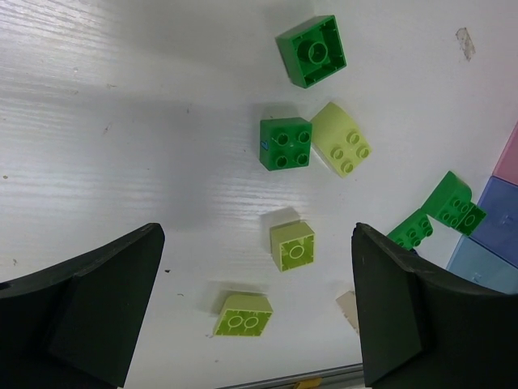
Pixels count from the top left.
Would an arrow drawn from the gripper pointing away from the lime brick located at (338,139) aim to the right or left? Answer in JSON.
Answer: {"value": "left"}
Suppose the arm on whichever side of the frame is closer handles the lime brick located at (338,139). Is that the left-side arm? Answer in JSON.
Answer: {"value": "no"}
